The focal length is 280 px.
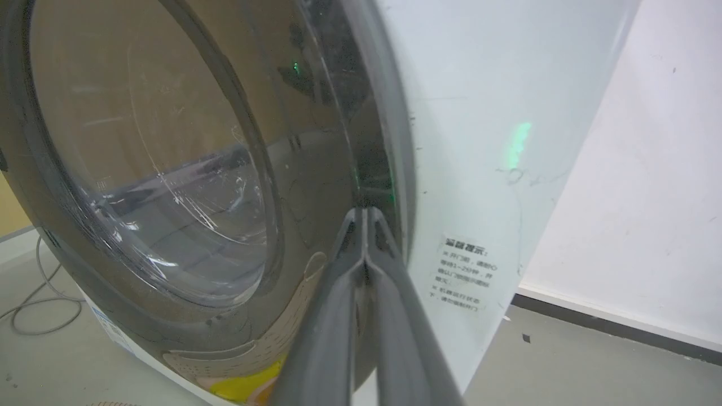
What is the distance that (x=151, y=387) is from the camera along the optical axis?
0.509 metres

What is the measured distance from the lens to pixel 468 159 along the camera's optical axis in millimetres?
130

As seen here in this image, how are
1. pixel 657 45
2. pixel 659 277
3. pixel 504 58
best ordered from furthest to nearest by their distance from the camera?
pixel 659 277, pixel 657 45, pixel 504 58

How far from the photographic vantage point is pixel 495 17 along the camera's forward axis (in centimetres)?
10.8

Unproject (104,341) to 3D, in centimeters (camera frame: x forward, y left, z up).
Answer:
(57.6, 55.4, -30.6)

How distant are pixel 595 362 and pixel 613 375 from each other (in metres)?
0.040

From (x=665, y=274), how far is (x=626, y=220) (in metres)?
0.175

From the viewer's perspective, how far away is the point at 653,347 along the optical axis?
673 mm

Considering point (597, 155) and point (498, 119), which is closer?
point (498, 119)

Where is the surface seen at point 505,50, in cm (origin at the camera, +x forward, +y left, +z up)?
(11.2, -6.0, 6.2)

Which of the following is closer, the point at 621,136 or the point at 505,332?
the point at 621,136

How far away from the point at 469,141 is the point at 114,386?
749 mm

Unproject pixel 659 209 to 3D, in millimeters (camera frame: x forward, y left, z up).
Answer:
(544, -620, -16)

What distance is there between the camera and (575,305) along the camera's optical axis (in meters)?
0.691

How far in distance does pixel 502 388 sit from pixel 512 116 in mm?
667

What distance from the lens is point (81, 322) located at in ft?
2.016

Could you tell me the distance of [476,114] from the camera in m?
0.124

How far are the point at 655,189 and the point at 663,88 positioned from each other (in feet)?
0.656

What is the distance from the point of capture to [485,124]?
125 millimetres

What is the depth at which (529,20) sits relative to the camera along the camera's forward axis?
0.105 m

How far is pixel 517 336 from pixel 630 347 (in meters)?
0.300

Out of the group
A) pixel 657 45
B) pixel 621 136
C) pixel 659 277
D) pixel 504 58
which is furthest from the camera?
pixel 659 277

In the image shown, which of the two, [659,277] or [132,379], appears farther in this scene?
[659,277]
